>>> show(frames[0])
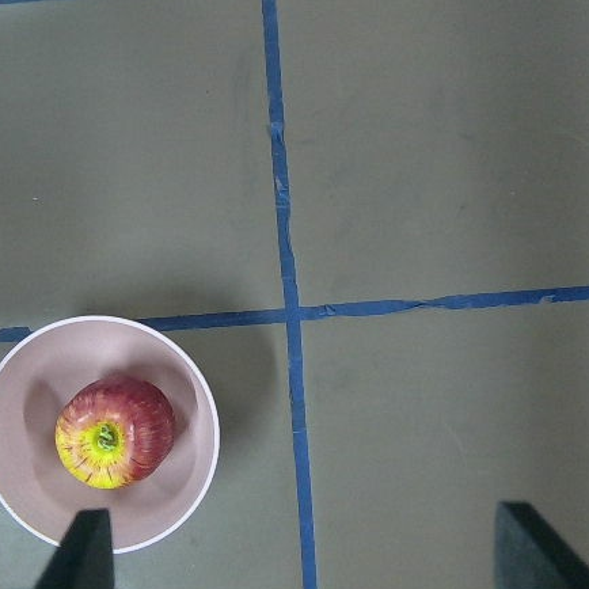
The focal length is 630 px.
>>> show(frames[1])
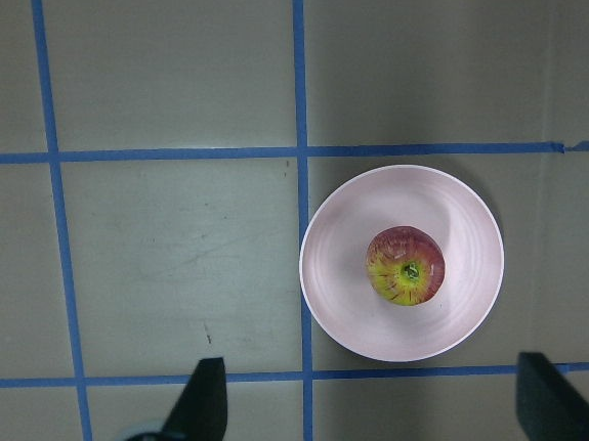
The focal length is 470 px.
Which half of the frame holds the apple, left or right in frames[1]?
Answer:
right
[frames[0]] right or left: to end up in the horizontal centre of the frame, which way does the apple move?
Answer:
right
